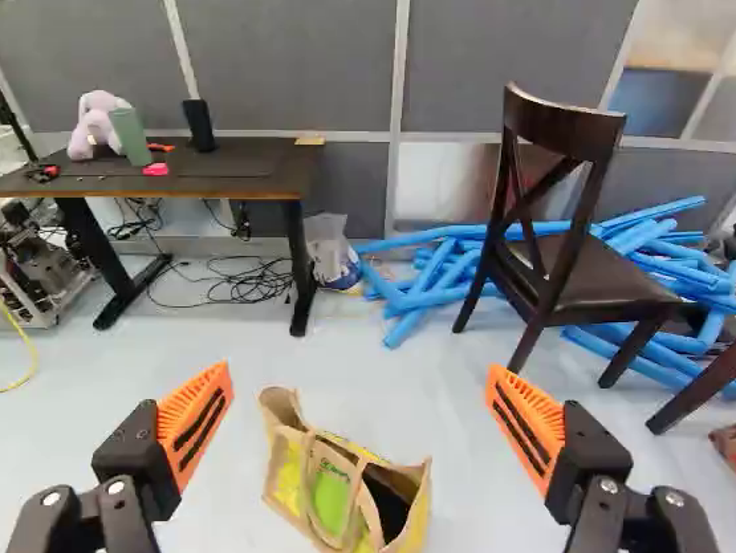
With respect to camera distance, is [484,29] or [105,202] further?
[105,202]

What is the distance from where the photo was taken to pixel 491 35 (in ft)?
4.031

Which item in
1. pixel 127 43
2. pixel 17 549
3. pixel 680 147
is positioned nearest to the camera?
pixel 17 549

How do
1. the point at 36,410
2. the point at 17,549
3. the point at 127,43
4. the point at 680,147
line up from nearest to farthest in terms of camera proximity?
the point at 17,549 < the point at 36,410 < the point at 127,43 < the point at 680,147

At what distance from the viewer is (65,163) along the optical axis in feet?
3.666

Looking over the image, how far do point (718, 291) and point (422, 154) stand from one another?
132.7 centimetres

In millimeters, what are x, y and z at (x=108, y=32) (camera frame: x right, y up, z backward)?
(-949, 889, -1179)

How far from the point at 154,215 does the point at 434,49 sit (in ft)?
4.415

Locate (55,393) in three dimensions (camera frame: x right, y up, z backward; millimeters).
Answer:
(-1169, -435, -1093)

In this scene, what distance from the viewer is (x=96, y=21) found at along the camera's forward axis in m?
1.159

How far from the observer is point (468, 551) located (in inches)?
29.69

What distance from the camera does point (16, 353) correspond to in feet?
4.044

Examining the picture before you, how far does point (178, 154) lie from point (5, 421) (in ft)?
3.688

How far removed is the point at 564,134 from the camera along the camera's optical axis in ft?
2.100

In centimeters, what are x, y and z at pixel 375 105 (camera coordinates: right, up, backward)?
(3.0, 68.5, -134.8)

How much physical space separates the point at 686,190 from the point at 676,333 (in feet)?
2.387

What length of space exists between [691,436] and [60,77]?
2.682 meters

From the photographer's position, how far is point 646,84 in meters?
1.301

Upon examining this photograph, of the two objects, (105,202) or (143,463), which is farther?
(105,202)

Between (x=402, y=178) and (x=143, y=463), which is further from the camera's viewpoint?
(x=402, y=178)

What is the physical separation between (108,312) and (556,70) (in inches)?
83.96

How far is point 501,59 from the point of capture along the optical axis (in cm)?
127.2

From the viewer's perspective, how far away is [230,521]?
0.796 metres
